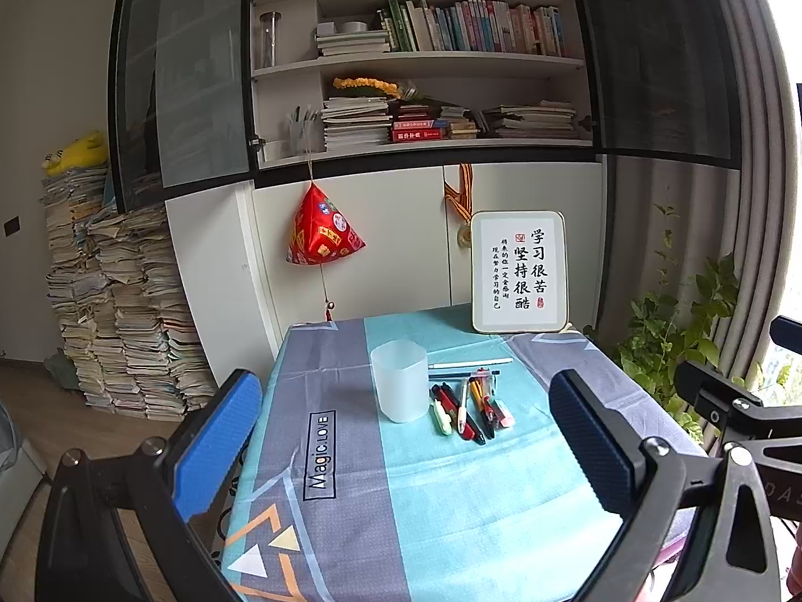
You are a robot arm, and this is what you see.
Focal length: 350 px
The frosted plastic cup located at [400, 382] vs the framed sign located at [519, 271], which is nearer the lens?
the frosted plastic cup
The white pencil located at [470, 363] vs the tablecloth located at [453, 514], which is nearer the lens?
the tablecloth
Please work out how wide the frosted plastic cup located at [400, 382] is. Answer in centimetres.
about 7.5cm
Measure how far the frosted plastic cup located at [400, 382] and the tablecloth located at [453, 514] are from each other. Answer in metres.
about 0.184m
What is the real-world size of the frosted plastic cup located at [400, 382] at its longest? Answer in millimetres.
about 119mm
